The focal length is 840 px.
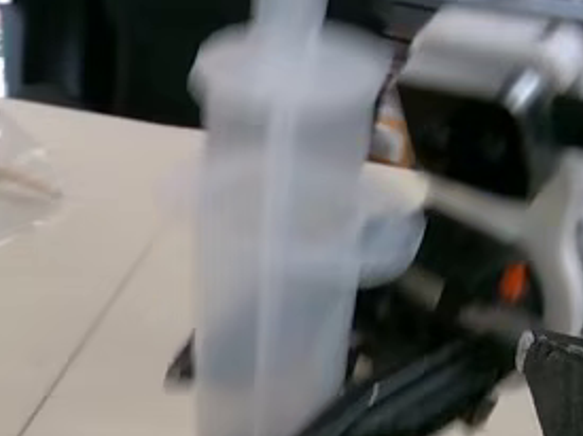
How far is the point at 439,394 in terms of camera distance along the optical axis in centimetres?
21.1

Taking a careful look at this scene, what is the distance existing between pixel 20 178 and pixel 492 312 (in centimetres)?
42.9

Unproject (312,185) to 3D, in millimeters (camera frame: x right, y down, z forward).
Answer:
(4, -6, 170)

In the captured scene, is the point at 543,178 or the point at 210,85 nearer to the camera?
the point at 210,85

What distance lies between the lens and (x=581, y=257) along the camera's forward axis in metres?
0.28

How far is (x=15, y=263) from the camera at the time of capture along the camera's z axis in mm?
526

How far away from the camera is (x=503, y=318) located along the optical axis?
0.23 meters

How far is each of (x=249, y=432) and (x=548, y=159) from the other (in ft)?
0.34

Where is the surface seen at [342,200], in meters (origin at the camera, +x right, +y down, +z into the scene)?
(0.010, -0.003, 0.175)

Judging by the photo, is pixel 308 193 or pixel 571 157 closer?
pixel 308 193

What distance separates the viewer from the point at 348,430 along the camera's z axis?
7.59 inches

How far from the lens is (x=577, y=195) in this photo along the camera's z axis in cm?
24.3

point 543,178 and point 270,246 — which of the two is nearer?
point 270,246

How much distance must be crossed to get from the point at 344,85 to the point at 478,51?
70 mm

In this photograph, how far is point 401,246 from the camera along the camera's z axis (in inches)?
9.46

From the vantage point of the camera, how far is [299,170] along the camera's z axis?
0.548ft

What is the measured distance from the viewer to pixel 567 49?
22.3cm

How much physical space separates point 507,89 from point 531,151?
1.8 cm

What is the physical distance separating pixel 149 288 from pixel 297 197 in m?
0.37

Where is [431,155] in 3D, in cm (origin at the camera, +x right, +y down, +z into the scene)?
(3.8, -1.7, 24.9)

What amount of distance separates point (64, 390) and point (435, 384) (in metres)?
0.27
